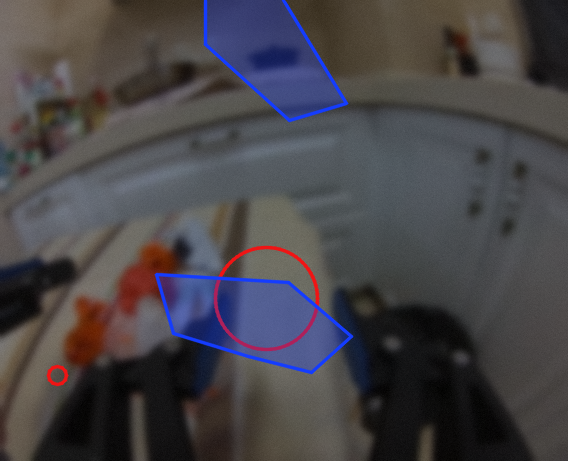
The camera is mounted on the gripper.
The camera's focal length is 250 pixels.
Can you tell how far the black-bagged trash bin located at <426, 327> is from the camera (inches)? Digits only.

17.1

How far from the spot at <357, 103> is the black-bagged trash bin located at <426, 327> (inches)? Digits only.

21.7

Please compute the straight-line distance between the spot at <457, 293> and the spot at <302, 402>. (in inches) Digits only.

17.7

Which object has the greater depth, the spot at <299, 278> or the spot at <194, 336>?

spot at <299, 278>

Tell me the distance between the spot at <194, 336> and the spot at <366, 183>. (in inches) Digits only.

26.5

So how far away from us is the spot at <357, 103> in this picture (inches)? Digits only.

21.2

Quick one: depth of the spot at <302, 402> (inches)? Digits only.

5.2

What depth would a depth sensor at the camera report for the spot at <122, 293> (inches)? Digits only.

8.8

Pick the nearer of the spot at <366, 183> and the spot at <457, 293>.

spot at <457, 293>

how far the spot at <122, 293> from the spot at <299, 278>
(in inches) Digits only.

7.8

